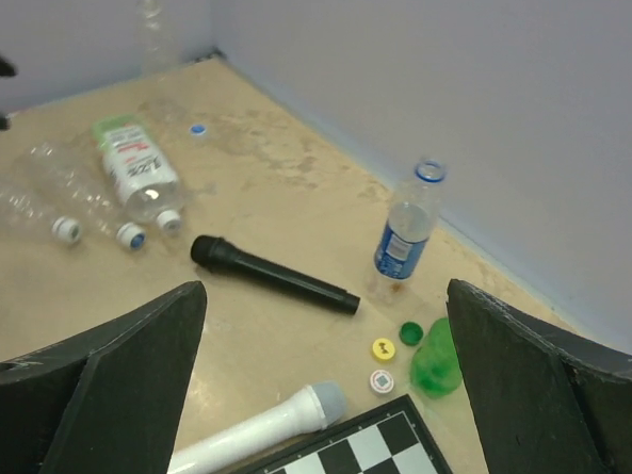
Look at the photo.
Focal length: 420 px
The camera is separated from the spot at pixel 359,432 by 44.3 cm.
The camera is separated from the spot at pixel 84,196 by 58.7 cm.
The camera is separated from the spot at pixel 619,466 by 6.2 cm.
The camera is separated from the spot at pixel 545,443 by 8.0 cm.
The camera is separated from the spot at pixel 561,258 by 58.5 cm.
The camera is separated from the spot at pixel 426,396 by 49.4 cm.
